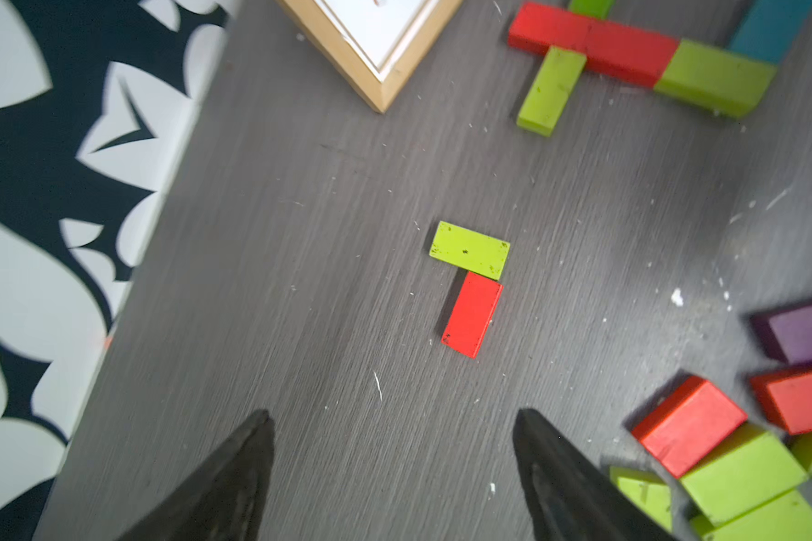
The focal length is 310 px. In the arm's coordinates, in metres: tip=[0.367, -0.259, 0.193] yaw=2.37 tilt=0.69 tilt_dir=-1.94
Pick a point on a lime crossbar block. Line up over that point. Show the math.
Lime crossbar block: pixel (468, 249)
Going straight down, the gripper lands at: (454, 351)
Offset right in the picture ≈ 0.017 m
Offset up in the picture ≈ 0.079 m
Picture right, in the arm's axes = (cos(yaw), sin(yaw)) = (cos(2.37), sin(2.37)) = (-0.717, 0.697)
Picture up, in the arm's axes = (-sin(yaw), cos(yaw)) = (-0.697, -0.717)
Move = offset right · picture right + offset up · picture up = 0.017 · (-0.717, 0.697) + 0.079 · (-0.697, -0.717) = (-0.067, -0.045) m
Goal = tip + move = (0.367, -0.259) + (-0.067, -0.045) = (0.300, -0.304) m
Distance to move = √((-0.067)² + (-0.045)²) = 0.081 m
Lined up to begin with (within 0.02 m)? 0.081 ≥ 0.02, so no
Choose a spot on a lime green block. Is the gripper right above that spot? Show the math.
Lime green block: pixel (709, 76)
Going straight down, the gripper lands at: (454, 351)
Offset right in the picture ≈ 0.189 m
Offset up in the picture ≈ 0.185 m
Picture right, in the arm's axes = (cos(yaw), sin(yaw)) = (cos(2.37), sin(2.37)) = (-0.717, 0.697)
Picture up, in the arm's axes = (-sin(yaw), cos(yaw)) = (-0.697, -0.717)
Move = offset right · picture right + offset up · picture up = 0.189 · (-0.717, 0.697) + 0.185 · (-0.697, -0.717) = (-0.264, -0.001) m
Goal = tip + move = (0.367, -0.259) + (-0.264, -0.001) = (0.103, -0.260) m
Distance to move = √((-0.264)² + (-0.001)²) = 0.264 m
Lined up (within 0.02 m)? 0.264 ≥ 0.02, so no
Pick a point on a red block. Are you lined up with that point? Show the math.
Red block: pixel (697, 415)
Going straight down, the gripper lands at: (454, 351)
Offset right in the picture ≈ 0.154 m
Offset up in the picture ≈ -0.031 m
Picture right, in the arm's axes = (cos(yaw), sin(yaw)) = (cos(2.37), sin(2.37)) = (-0.717, 0.697)
Picture up, in the arm's axes = (-sin(yaw), cos(yaw)) = (-0.697, -0.717)
Move = offset right · picture right + offset up · picture up = 0.154 · (-0.717, 0.697) + (-0.031) · (-0.697, -0.717) = (-0.089, 0.130) m
Goal = tip + move = (0.367, -0.259) + (-0.089, 0.130) = (0.278, -0.129) m
Distance to move = √((-0.089)² + 0.130²) = 0.158 m
Lined up (within 0.02 m)? 0.158 ≥ 0.02, so no
